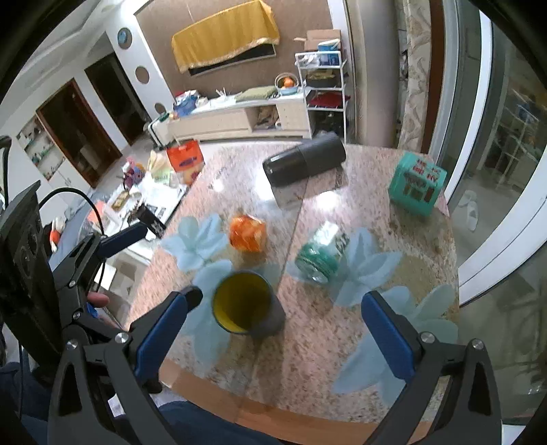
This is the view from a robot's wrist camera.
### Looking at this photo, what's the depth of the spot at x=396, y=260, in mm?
318 millimeters.

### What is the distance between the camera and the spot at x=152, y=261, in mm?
446 millimeters.

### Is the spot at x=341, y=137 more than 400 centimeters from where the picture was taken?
No.

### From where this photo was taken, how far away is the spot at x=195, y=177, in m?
0.985 meters.

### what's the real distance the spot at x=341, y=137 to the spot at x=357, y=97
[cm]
42.2 centimeters.

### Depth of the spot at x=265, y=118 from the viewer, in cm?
192.3 centimeters.

